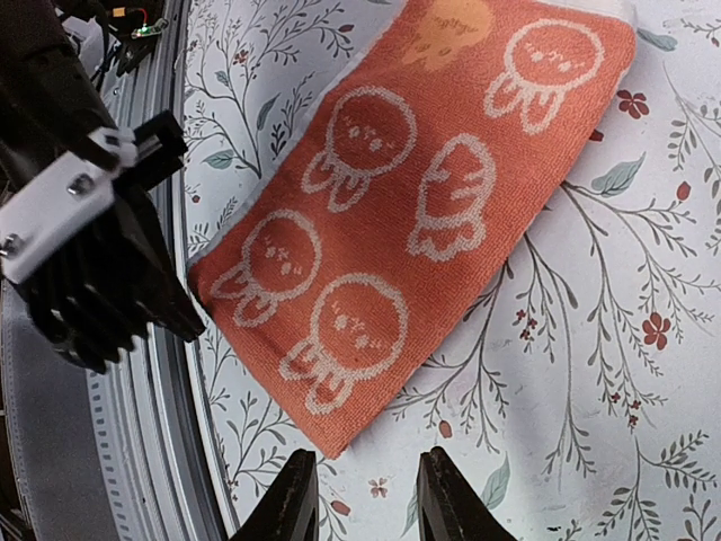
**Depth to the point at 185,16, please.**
approx. 33.2cm

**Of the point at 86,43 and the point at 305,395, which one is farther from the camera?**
the point at 86,43

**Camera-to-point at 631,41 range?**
approx. 12.3cm

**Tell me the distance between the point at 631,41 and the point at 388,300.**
approx. 16.6cm

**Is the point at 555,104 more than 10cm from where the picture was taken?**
yes

